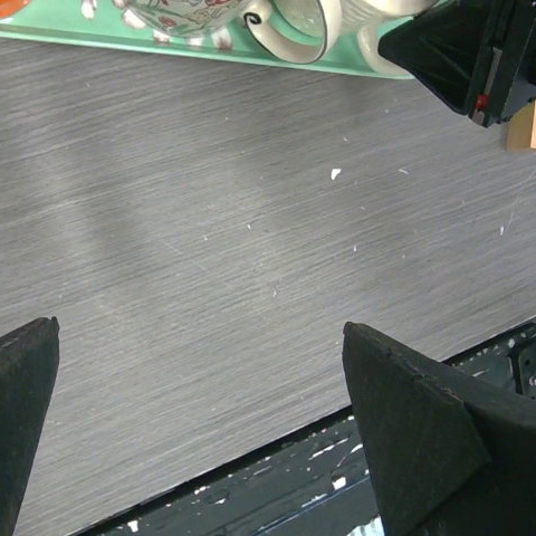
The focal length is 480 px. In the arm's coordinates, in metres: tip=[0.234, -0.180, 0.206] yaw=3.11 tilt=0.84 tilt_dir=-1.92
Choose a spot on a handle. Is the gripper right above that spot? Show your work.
Handle: at (295, 53)
Going straight down, the gripper lands at: (110, 275)
Error right in the picture: about 0.118 m
Error up in the picture: about 0.147 m
Picture right, in the arm's axes = (cos(yaw), sin(yaw)) = (cos(3.11), sin(3.11)) = (-1.000, 0.032)
Picture up, in the arm's axes = (-sin(yaw), cos(yaw)) = (-0.032, -1.000)
Move = error right * picture right + error up * picture up = 0.118 * (-1.000, 0.032) + 0.147 * (-0.032, -1.000) = (-0.123, -0.143) m
New position = tip + move = (0.234, -0.180) + (-0.123, -0.143) = (0.111, -0.323) m
Length of the move = sqrt((-0.123)^2 + (-0.143)^2) = 0.189 m
Lined up (within 0.02 m)? 0.189 >= 0.02, so no
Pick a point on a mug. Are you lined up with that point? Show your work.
Mug: at (179, 21)
Going straight down, the gripper lands at: (110, 275)
Error right in the picture: about 0.047 m
Error up in the picture: about 0.168 m
Picture right, in the arm's axes = (cos(yaw), sin(yaw)) = (cos(3.11), sin(3.11)) = (-1.000, 0.032)
Picture up, in the arm's axes = (-sin(yaw), cos(yaw)) = (-0.032, -1.000)
Move = error right * picture right + error up * picture up = 0.047 * (-1.000, 0.032) + 0.168 * (-0.032, -1.000) = (-0.052, -0.166) m
New position = tip + move = (0.234, -0.180) + (-0.052, -0.166) = (0.182, -0.346) m
Length of the move = sqrt((-0.052)^2 + (-0.166)^2) = 0.174 m
Lined up (within 0.02 m)? 0.174 >= 0.02, so no
